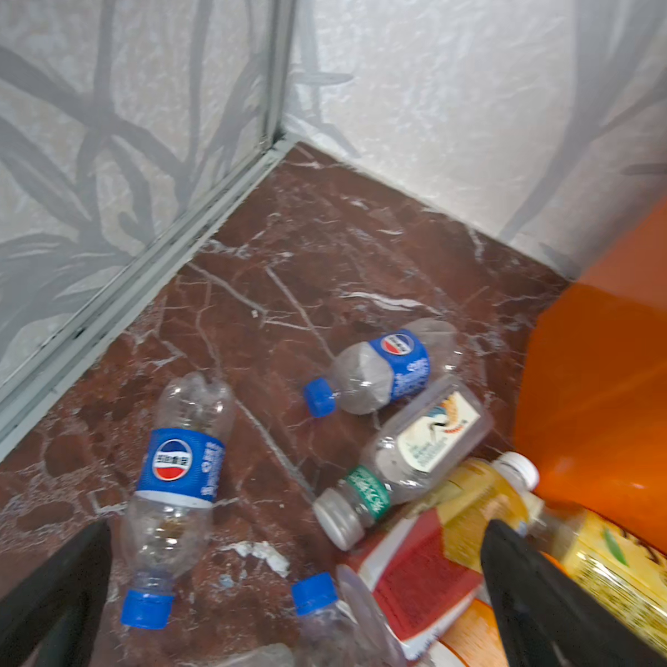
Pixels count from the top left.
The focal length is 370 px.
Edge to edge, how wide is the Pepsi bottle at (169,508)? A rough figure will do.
Approx. 54 mm.
